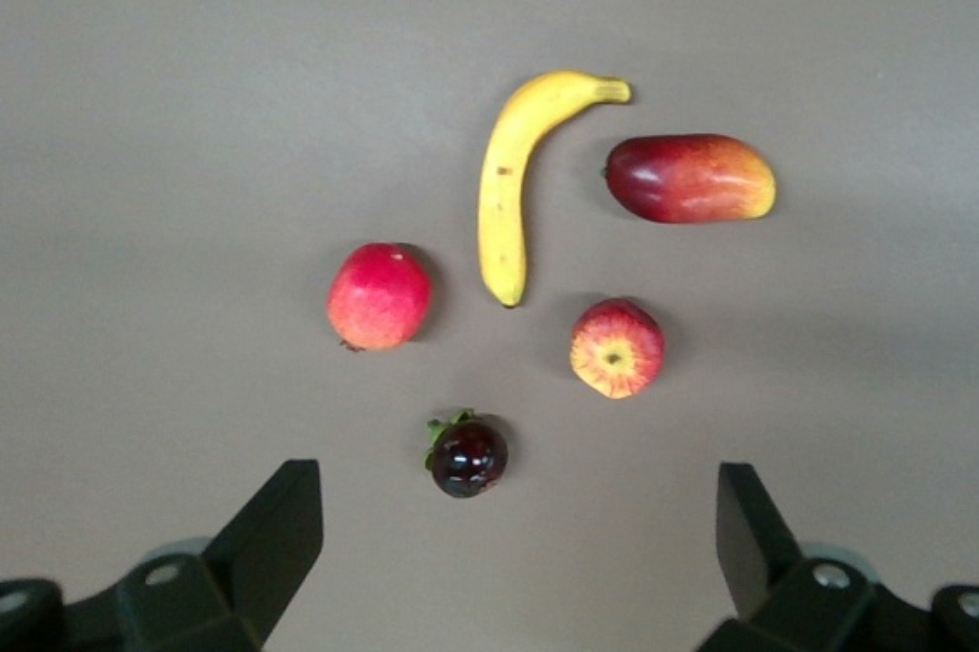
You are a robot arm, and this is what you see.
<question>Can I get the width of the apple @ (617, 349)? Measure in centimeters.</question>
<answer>My estimate is 6.8 centimeters.</answer>
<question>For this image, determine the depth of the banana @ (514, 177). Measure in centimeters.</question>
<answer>About 49.6 centimeters.</answer>
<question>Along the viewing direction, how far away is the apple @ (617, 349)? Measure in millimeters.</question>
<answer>478 millimeters, roughly.</answer>
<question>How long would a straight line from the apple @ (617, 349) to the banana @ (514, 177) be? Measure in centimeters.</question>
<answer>My estimate is 14.5 centimeters.</answer>
